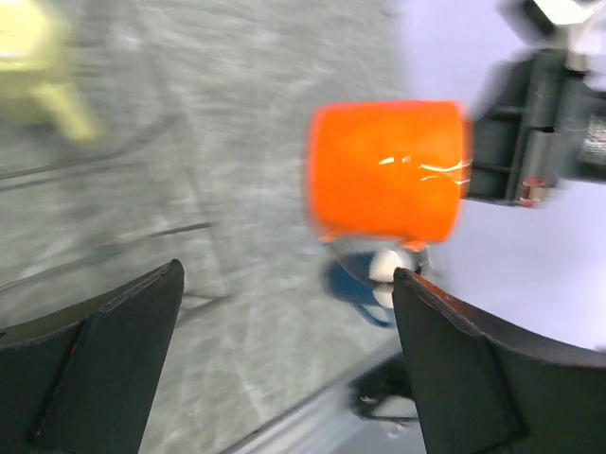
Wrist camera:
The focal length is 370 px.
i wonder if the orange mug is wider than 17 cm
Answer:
no
